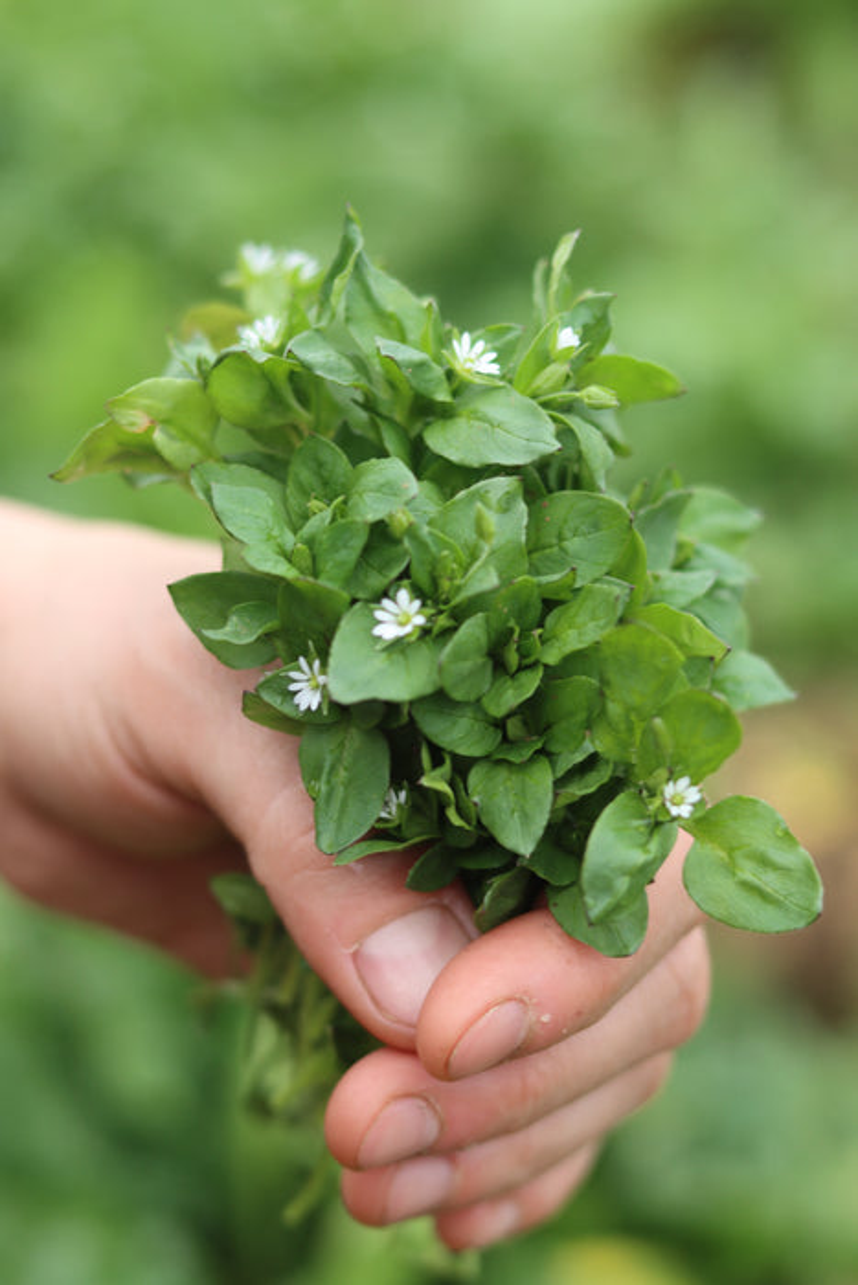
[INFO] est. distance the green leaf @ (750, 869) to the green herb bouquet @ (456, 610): 0.052 m
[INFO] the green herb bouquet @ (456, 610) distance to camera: 0.266 m
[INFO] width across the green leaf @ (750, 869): 0.015 m
